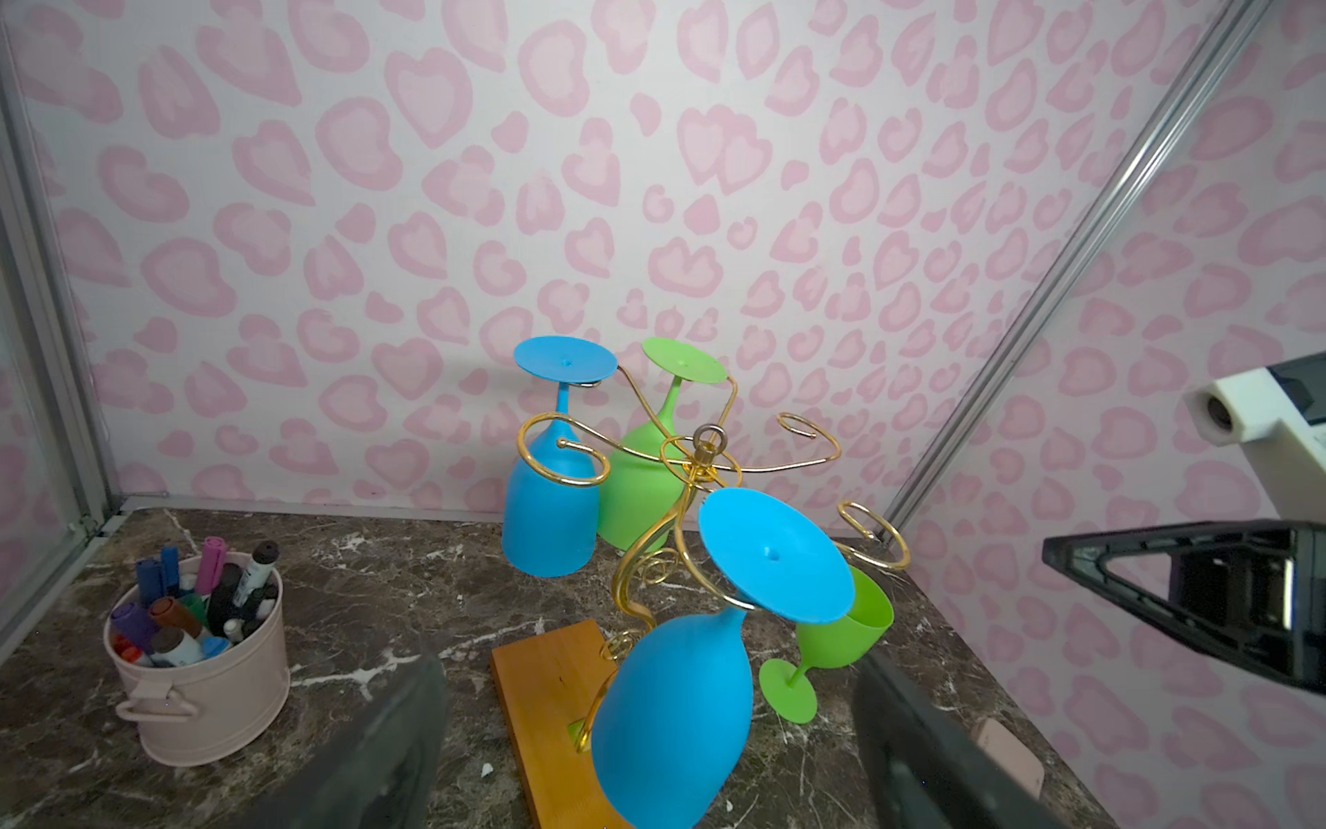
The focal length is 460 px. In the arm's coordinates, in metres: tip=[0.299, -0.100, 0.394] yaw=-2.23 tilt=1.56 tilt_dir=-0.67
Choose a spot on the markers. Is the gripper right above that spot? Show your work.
Markers: pixel (215, 595)
Where the gripper would land: below the picture
Gap right in the picture ≈ -0.247 m
Gap up in the picture ≈ 0.193 m
Picture right, in the arm's axes = (cos(yaw), sin(yaw)) = (cos(-2.23), sin(-2.23)) = (-0.612, -0.790)
Picture up, in the arm's axes = (-sin(yaw), cos(yaw)) = (0.790, -0.612)
Move = gap right · picture right + gap up · picture up = -0.247 · (-0.612, -0.790) + 0.193 · (0.790, -0.612) = (0.304, 0.077) m
Goal = tip + move = (0.299, -0.100) + (0.304, 0.077) = (0.603, -0.023) m
Distance to move = √(0.304² + 0.077²) = 0.314 m
Lined up (within 0.02 m)? 0.314 ≥ 0.02, so no
